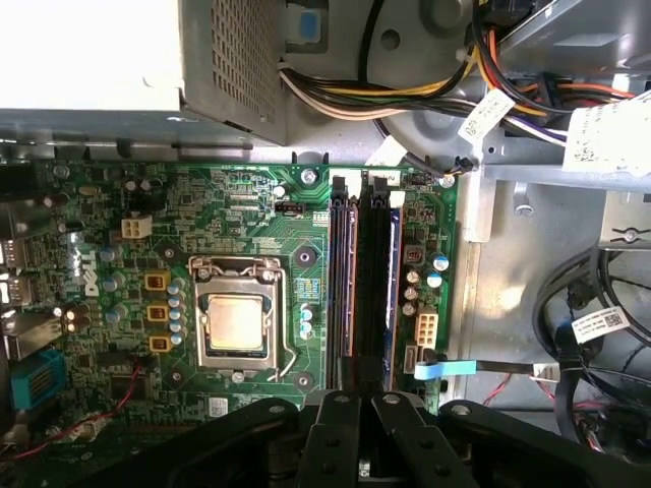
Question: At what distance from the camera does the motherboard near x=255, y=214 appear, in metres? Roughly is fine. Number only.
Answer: 0.22

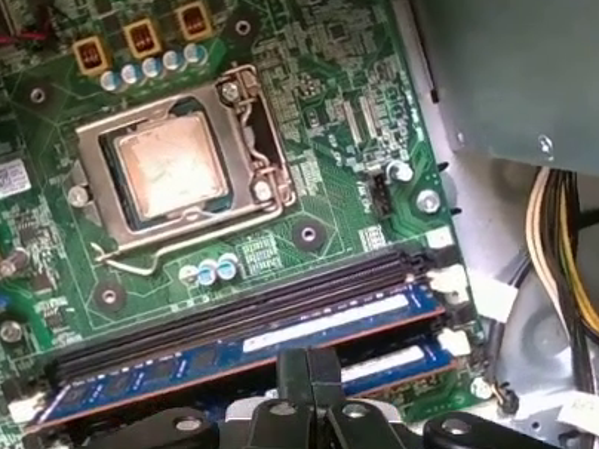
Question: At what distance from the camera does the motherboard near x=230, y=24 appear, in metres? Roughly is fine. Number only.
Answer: 0.19

